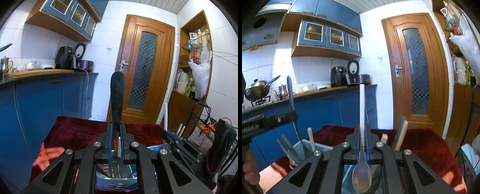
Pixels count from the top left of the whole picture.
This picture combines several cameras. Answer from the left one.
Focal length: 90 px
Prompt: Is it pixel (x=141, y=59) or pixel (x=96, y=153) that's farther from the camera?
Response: Pixel (x=141, y=59)

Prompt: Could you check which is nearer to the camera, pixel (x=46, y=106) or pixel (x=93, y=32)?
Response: Pixel (x=46, y=106)

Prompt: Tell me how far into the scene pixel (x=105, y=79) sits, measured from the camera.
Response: 1.414 m

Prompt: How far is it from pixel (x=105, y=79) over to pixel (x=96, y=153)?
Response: 1.411 m

